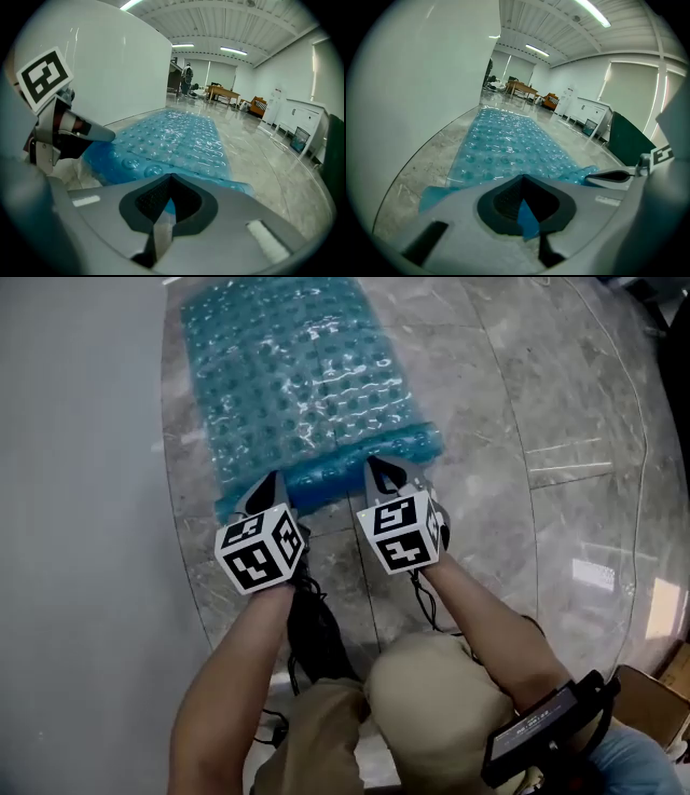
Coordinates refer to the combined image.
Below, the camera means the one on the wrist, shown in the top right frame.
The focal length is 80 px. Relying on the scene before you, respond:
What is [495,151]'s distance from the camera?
222mm

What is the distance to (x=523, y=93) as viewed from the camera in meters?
4.812

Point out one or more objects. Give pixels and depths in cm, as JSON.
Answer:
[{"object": "mat", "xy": [507, 145], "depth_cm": 26.4}]

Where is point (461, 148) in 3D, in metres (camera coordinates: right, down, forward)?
(-0.155, 0.028, 0.185)

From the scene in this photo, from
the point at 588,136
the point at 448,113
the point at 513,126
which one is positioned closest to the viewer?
the point at 448,113

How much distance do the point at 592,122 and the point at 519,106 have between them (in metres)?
1.353

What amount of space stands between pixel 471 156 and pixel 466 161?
0.057 feet

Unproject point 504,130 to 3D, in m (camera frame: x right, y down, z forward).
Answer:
(-0.072, -0.030, 0.343)

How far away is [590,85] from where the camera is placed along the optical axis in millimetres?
2016

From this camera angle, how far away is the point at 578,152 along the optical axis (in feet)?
1.401

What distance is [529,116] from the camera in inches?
28.75

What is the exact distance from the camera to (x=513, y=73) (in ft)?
14.325

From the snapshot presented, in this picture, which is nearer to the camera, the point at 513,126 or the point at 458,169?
the point at 458,169

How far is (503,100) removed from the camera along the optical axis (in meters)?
1.152

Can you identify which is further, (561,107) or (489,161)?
(561,107)

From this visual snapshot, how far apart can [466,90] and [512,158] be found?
36.8 centimetres

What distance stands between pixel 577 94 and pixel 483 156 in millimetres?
3592

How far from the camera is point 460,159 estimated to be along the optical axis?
6.19 inches
